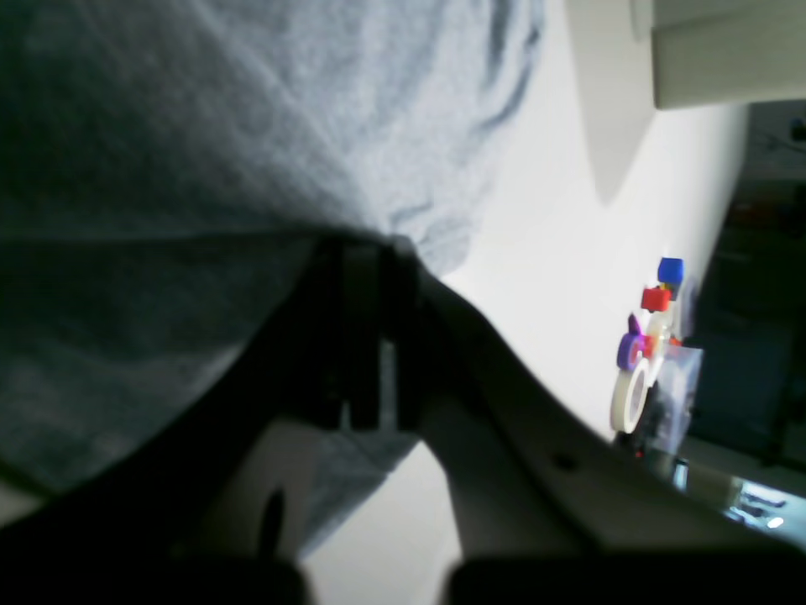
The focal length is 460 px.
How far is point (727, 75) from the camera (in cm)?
50.3
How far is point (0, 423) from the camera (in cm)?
11.3
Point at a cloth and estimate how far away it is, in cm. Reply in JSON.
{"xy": [5, 229], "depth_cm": 10.9}
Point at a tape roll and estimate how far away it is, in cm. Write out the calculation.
Position in the image: (632, 383)
Endpoints: (622, 432), (636, 364)
Size in the image = sqrt((636 - 622)^2 + (432 - 364)^2) = 69 px
Physical size ≈ 10.3 cm
Depth = focal length * physical size / size in the image = 460 * 10.3 / 69 = 68.7 cm
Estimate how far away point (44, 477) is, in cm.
12.2
